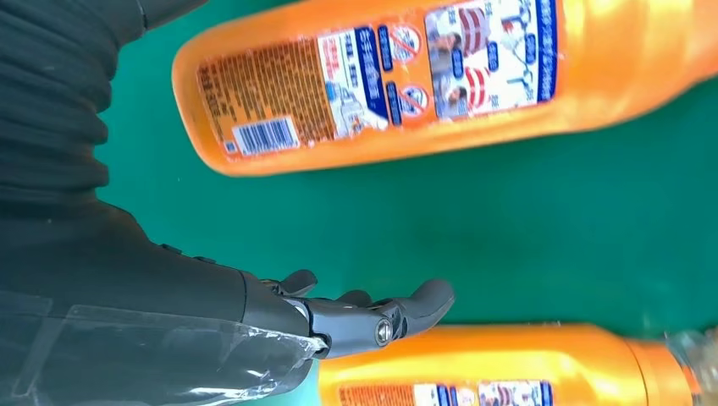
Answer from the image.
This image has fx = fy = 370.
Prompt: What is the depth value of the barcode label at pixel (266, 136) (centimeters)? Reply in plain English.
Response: Around 18.7 centimeters.

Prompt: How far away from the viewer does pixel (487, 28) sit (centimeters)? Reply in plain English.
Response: Looks like 15.0 centimeters.

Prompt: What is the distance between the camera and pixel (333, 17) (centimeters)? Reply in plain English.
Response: Approximately 16.0 centimeters.

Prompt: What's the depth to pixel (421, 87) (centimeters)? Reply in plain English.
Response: 16.4 centimeters from the camera.

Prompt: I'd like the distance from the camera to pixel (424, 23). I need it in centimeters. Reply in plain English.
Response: Around 15.3 centimeters.

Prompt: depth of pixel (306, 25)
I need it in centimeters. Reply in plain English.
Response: I'd estimate 16.3 centimeters.

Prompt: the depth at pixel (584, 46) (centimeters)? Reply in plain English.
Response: I'd say 14.6 centimeters.

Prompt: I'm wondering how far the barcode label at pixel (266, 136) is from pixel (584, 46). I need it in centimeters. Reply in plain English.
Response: It comes to 14.7 centimeters.

